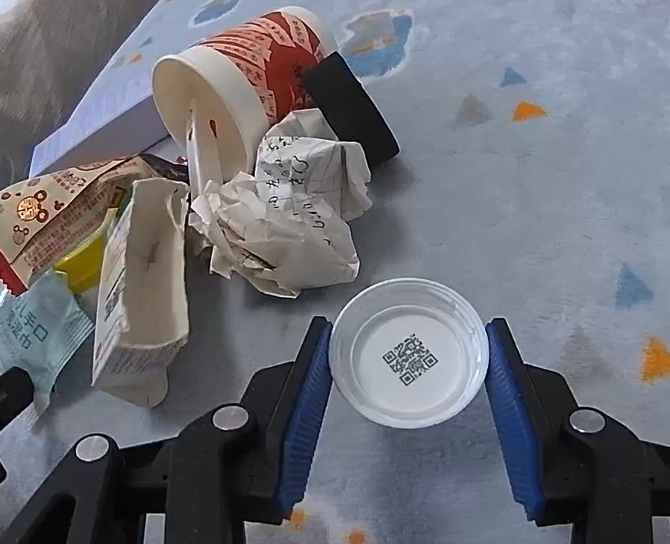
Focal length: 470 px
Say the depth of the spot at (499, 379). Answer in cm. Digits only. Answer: 9.7
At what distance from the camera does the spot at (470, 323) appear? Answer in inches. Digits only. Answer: 4.6
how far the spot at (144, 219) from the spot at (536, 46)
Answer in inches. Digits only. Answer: 8.7
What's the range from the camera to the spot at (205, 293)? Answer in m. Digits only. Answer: 0.201
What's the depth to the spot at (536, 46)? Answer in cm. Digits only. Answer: 22.5
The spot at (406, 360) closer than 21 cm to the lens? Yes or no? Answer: yes
